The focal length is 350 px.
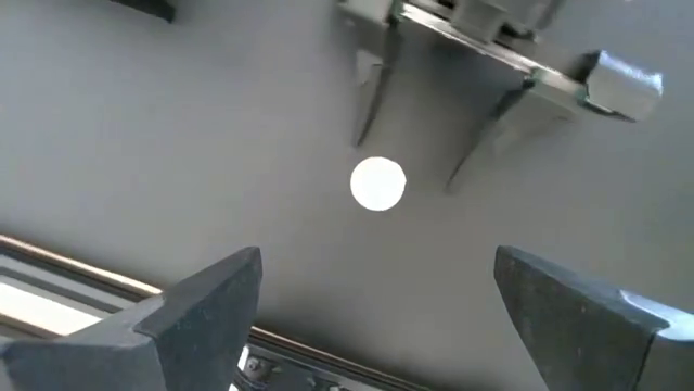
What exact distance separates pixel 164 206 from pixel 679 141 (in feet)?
1.141

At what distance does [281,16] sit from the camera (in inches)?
9.13

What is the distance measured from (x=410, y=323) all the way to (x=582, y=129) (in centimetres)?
17.2

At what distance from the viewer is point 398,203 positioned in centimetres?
23.7

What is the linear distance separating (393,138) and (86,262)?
0.234m

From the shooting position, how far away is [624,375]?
62 millimetres

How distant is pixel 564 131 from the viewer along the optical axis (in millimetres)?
229

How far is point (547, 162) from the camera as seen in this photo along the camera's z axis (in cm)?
23.1

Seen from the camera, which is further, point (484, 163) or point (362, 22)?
point (484, 163)

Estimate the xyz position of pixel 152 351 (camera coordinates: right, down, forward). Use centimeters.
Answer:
(-3.1, 2.4, 5.4)

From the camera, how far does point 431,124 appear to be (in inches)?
9.15

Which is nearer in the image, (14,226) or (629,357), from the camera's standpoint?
(629,357)

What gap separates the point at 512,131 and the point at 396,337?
0.153 meters

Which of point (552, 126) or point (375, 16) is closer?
point (375, 16)

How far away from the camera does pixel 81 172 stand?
0.803 feet

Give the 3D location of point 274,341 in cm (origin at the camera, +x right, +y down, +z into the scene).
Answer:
(-5.1, 9.8, 24.0)

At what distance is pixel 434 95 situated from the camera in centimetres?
23.1
